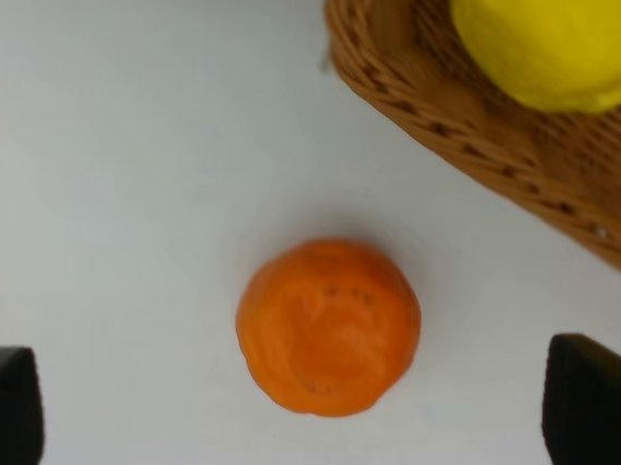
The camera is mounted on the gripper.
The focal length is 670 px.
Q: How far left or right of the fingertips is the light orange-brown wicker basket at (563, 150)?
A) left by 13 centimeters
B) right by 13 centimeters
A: B
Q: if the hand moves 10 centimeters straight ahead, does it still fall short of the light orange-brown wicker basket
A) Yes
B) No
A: A
